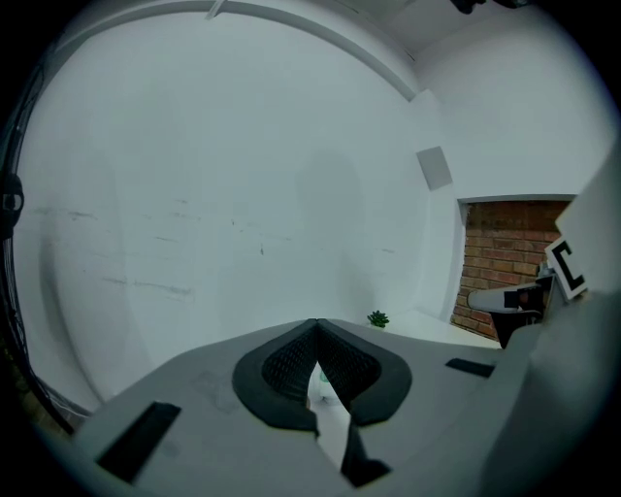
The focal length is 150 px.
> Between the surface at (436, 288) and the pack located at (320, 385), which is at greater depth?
surface at (436, 288)
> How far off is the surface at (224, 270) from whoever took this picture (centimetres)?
30.3
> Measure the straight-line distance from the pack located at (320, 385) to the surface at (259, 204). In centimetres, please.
41.5
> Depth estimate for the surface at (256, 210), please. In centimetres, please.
32.6
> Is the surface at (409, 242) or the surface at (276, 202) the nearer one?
surface at (276, 202)
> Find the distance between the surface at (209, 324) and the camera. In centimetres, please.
28.7
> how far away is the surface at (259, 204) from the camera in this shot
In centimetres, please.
32.8
